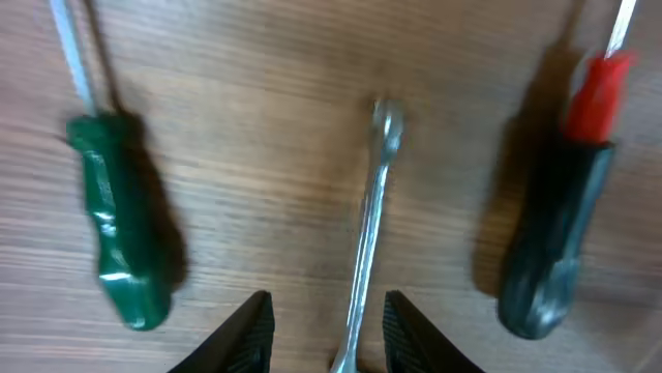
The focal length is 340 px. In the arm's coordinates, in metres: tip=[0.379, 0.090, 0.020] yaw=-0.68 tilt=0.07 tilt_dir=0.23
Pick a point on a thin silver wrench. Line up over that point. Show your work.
Thin silver wrench: at (369, 207)
Spot straight below the gripper: (325, 247)
Gap right in the picture ~ 0.015 m
Gap up in the picture ~ 0.016 m
Picture right, in the arm's axes = (cos(yaw), sin(yaw)) = (cos(-0.68), sin(-0.68)) = (0.778, -0.629)
Picture up, in the arm's axes = (-sin(yaw), cos(yaw)) = (0.629, 0.778)
Move = gap right * picture right + gap up * picture up = 0.015 * (0.778, -0.629) + 0.016 * (0.629, 0.778) = (0.022, 0.003) m
Target = tip + move = (0.379, 0.090) + (0.022, 0.003) = (0.401, 0.093) m
Length of the move = sqrt(0.022**2 + 0.003**2) = 0.022 m
Lined up before the move (within 0.02 m)? 0.022 >= 0.02, so no
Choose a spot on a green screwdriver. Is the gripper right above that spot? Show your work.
Green screwdriver: at (119, 233)
Spot straight below the gripper: (325, 247)
Gap right in the picture ~ -0.062 m
Gap up in the picture ~ 0.015 m
Picture right, in the arm's axes = (cos(yaw), sin(yaw)) = (cos(-0.68), sin(-0.68)) = (0.778, -0.629)
Picture up, in the arm's axes = (-sin(yaw), cos(yaw)) = (0.629, 0.778)
Move = gap right * picture right + gap up * picture up = -0.062 * (0.778, -0.629) + 0.015 * (0.629, 0.778) = (-0.039, 0.051) m
Target = tip + move = (0.379, 0.090) + (-0.039, 0.051) = (0.340, 0.141) m
Length of the move = sqrt((-0.039)**2 + 0.051**2) = 0.064 m
Lined up (within 0.02 m)? 0.064 >= 0.02, so no
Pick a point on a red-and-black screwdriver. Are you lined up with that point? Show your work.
Red-and-black screwdriver: at (559, 233)
Spot straight below the gripper: (325, 247)
Gap right in the picture ~ 0.073 m
Gap up in the picture ~ 0.014 m
Picture right, in the arm's axes = (cos(yaw), sin(yaw)) = (cos(-0.68), sin(-0.68)) = (0.778, -0.629)
Picture up, in the arm's axes = (-sin(yaw), cos(yaw)) = (0.629, 0.778)
Move = gap right * picture right + gap up * picture up = 0.073 * (0.778, -0.629) + 0.014 * (0.629, 0.778) = (0.066, -0.035) m
Target = tip + move = (0.379, 0.090) + (0.066, -0.035) = (0.445, 0.055) m
Length of the move = sqrt(0.066**2 + (-0.035)**2) = 0.075 m
Lined up (within 0.02 m)? 0.075 >= 0.02, so no
